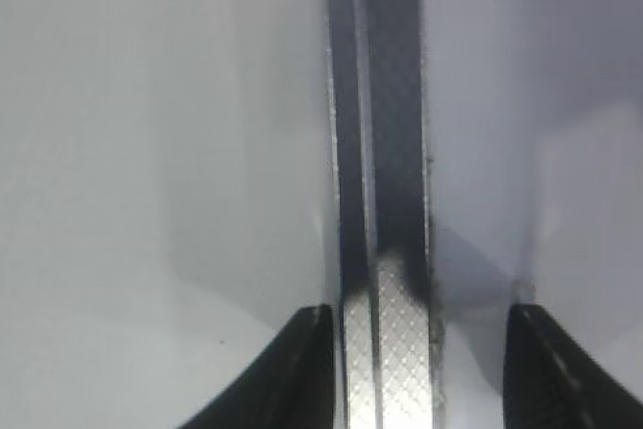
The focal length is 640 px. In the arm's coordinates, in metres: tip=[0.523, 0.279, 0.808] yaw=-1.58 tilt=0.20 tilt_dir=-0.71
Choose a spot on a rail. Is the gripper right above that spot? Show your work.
Rail: pixel (387, 413)
Where the gripper would land: (420, 352)
Offset right in the picture ≈ -0.007 m
Offset up in the picture ≈ -0.011 m
Picture right, in the arm's axes = (cos(yaw), sin(yaw)) = (cos(-1.58), sin(-1.58)) = (-0.009, -1.000)
Picture up, in the arm's axes = (-sin(yaw), cos(yaw)) = (1.000, -0.009)
Move = offset right × picture right + offset up × picture up = -0.007 × (-0.009, -1.000) + (-0.011) × (1.000, -0.009) = (-0.011, 0.007) m
New position = tip + move = (0.523, 0.279) + (-0.011, 0.007) = (0.512, 0.286) m
Length of the move = √((-0.011)² + 0.007²) = 0.013 m
Lined up (within 0.02 m)? 0.013 < 0.02, so yes
